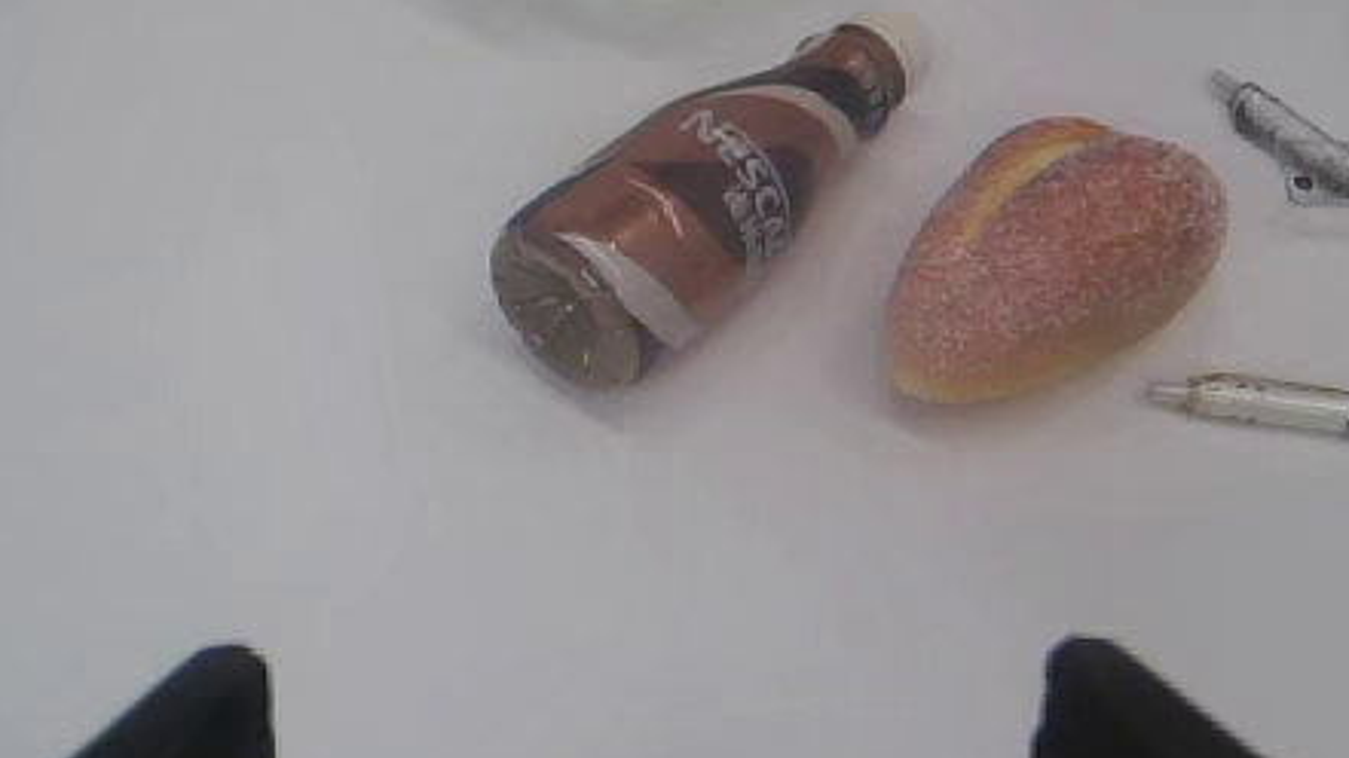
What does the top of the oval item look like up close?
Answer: It is reddish-brown with a pale, speckled, powdery coating and a lighter yellow groove.
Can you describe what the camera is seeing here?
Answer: A brown Nescafé bottle and an oval bread roll, possibly a fake one, are on a plain white surface. Two slim pen-like objects are partly in view at the right edge, and part of a pale round object shows at the top. The dark tips of the gripper show in the two bottom corners.
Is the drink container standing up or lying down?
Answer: It is lying on its side.
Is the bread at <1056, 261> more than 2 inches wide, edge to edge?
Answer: Yep
